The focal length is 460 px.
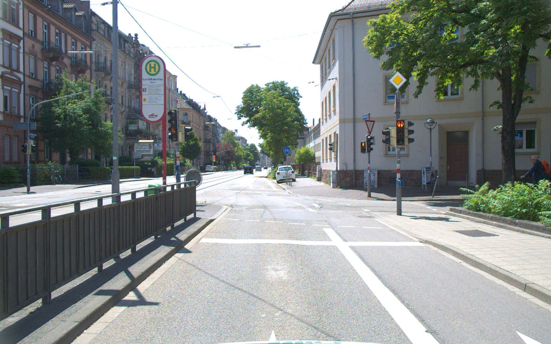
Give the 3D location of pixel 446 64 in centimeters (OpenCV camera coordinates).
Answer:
(688, -412, 1913)

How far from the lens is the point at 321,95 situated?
3996 centimetres

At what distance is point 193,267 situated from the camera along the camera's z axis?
277 inches

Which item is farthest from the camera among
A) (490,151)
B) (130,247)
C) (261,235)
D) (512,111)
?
(490,151)

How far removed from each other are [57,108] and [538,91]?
36.3m

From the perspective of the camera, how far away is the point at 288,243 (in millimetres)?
9421

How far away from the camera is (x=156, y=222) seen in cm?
882

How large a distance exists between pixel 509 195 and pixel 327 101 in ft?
78.3

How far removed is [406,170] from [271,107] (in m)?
31.6

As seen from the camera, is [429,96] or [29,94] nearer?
[429,96]

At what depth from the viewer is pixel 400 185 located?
90.6 ft

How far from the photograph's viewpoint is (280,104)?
2277 inches

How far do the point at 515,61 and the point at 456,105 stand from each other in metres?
4.62

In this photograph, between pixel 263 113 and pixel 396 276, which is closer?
pixel 396 276

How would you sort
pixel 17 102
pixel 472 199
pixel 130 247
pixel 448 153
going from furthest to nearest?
pixel 17 102 > pixel 448 153 > pixel 472 199 > pixel 130 247

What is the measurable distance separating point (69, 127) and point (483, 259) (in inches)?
1528

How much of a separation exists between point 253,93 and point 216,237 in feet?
196

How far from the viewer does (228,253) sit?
8311 mm

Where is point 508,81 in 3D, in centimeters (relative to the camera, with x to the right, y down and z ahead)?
(1230, -449, 2491)

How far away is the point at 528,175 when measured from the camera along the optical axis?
16.0m

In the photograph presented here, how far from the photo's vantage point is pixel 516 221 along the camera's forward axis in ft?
36.6

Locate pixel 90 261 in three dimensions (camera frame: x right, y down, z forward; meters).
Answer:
(-2.32, 1.08, 5.68)

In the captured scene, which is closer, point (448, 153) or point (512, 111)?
point (512, 111)
